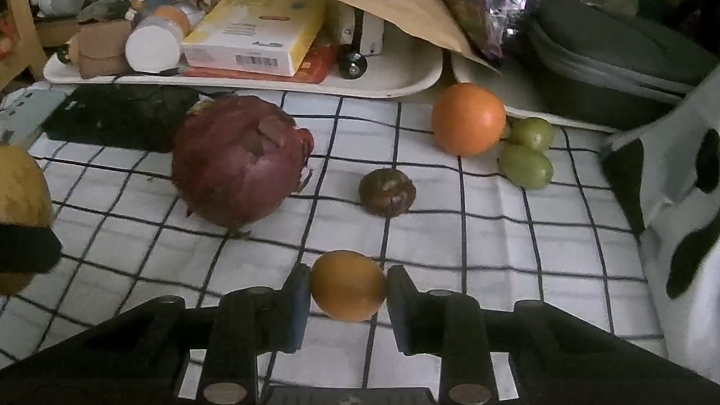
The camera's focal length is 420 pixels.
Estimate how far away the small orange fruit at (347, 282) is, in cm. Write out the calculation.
True span ≈ 2.5 cm
Edges: (345, 321), (350, 251)
Span in pixels = sqrt((350 - 345)^2 + (321 - 251)^2) = 70 px
Depth = focal length * true span / span in pixels = 420 * 2.5 / 70 = 15.0 cm
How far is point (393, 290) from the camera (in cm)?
11.4
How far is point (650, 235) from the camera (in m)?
0.225
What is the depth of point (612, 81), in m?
0.257
